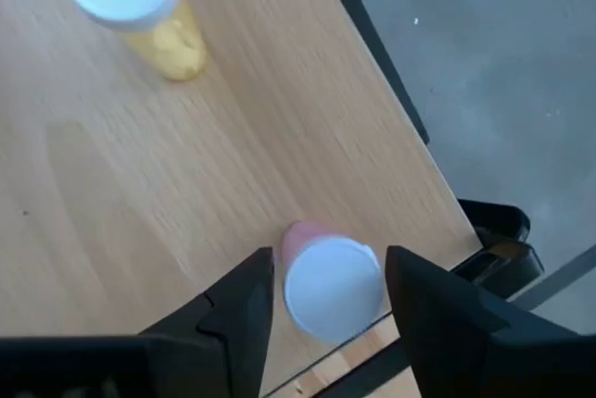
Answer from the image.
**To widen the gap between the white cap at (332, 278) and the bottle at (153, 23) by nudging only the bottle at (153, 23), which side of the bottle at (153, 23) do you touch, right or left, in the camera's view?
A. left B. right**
B. right

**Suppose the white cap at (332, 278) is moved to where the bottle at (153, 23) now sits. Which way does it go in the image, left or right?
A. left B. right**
A. left

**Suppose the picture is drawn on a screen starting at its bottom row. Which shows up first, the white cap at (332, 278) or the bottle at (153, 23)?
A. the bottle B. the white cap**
B. the white cap

